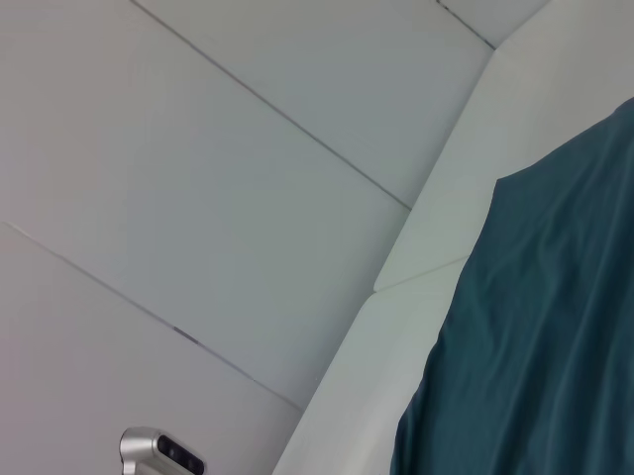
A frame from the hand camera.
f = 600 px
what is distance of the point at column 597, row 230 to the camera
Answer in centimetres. 50.2
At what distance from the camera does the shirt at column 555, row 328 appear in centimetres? 46.5
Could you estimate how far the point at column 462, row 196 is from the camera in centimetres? 87.4
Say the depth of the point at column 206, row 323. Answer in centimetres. 97.7
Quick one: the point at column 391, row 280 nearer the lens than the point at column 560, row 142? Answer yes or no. No
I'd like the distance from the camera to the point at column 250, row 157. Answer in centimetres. 104.5
